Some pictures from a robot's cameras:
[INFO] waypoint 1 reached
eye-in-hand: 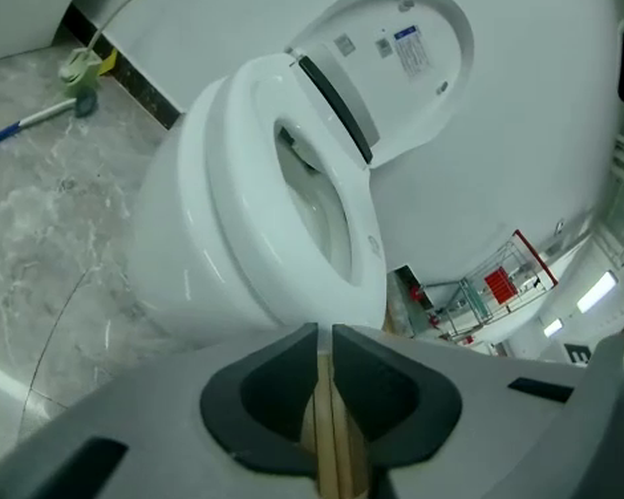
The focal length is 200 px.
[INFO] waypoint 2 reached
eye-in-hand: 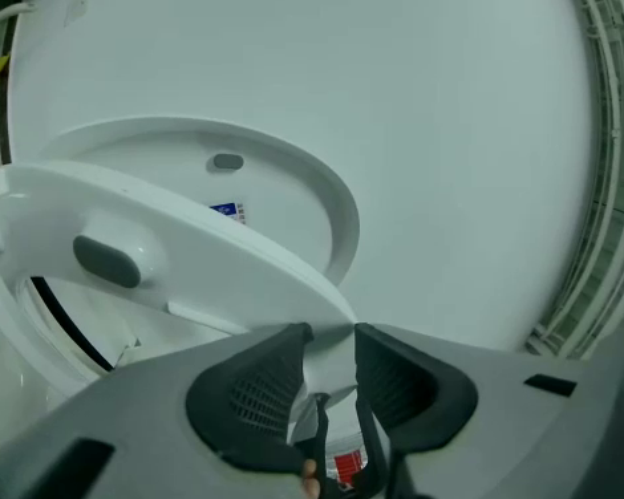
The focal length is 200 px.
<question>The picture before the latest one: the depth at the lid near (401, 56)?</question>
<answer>35.3 centimeters.</answer>
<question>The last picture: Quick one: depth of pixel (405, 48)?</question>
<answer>23.4 centimeters.</answer>
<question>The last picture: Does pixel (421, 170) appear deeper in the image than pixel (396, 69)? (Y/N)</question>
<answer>Y.</answer>
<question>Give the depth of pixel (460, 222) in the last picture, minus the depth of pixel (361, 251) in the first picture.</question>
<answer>13.2 centimeters.</answer>
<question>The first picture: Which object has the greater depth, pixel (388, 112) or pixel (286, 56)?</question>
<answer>Pixel (388, 112).</answer>
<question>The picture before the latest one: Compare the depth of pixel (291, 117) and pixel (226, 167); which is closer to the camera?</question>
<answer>Pixel (226, 167).</answer>
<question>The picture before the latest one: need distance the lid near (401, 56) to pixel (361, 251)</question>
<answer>53.4 centimeters.</answer>
